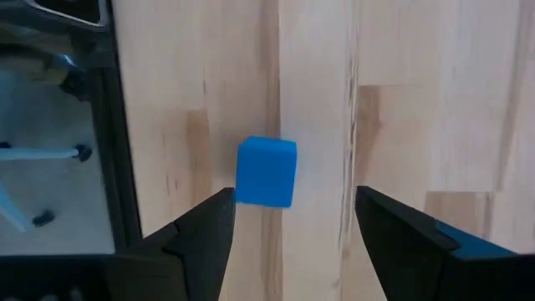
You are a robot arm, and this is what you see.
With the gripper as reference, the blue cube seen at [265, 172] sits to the left.
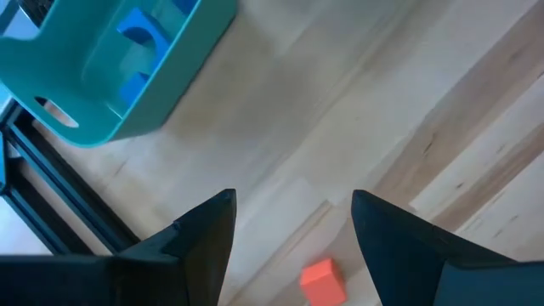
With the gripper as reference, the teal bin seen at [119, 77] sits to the left.
